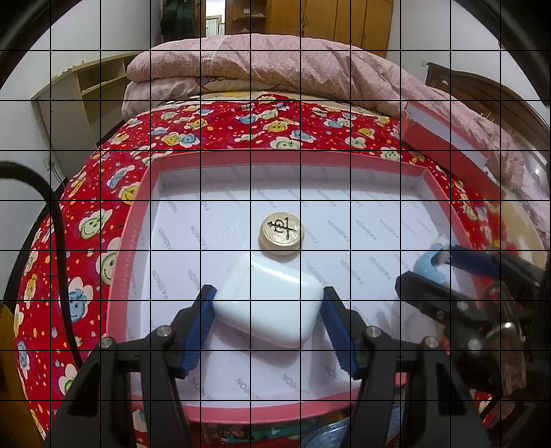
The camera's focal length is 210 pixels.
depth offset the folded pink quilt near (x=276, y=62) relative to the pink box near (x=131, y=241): 34.6 cm
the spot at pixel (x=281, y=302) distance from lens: 10.2 cm
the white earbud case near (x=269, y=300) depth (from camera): 10.2 cm
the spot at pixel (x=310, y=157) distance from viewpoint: 17.0 cm
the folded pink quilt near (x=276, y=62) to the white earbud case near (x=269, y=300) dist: 64.7 cm
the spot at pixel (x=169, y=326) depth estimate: 7.6 cm
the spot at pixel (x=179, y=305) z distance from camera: 12.1 cm
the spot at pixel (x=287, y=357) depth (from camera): 11.0 cm
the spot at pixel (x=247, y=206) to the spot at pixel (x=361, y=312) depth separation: 4.0 cm
